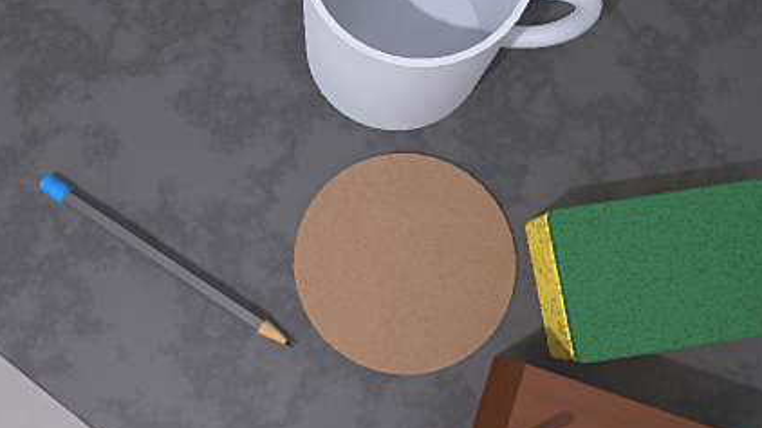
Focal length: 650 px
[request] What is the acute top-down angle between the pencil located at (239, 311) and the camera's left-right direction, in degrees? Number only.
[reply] 33
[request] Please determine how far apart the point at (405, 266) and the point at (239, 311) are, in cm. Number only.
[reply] 8.0
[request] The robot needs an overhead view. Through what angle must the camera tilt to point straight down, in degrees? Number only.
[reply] 11
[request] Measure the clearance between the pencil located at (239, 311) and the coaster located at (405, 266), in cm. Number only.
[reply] 1.3
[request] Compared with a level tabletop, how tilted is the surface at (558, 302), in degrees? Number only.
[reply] 89
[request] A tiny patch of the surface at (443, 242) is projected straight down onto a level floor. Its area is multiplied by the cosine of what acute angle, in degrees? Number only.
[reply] 0
